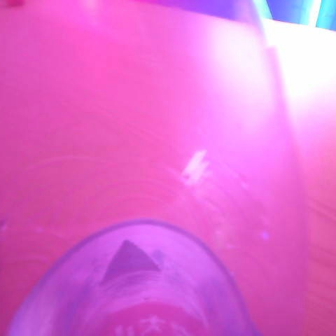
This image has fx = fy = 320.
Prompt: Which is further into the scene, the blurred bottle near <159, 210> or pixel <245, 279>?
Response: the blurred bottle near <159, 210>

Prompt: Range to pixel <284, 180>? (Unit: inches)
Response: approximately 11.3 inches

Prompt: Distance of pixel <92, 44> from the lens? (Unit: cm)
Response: approximately 54.8 centimeters

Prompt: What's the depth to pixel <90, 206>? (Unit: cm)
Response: approximately 28.4 centimeters

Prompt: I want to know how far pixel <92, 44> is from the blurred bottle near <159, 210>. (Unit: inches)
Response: approximately 15.3 inches

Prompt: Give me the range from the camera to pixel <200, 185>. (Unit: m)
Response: approximately 0.292 meters

